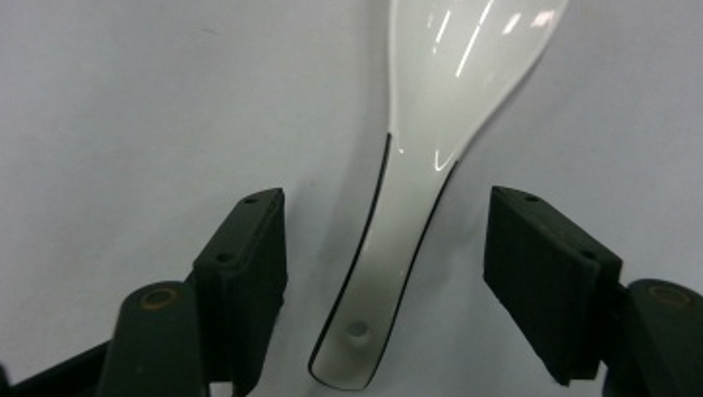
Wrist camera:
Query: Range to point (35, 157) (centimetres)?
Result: 11.3
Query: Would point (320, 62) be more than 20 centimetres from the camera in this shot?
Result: No.
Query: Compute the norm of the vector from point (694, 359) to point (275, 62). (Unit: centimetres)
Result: 10.7
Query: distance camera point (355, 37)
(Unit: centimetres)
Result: 11.7
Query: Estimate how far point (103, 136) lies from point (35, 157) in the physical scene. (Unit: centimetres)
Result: 1.9
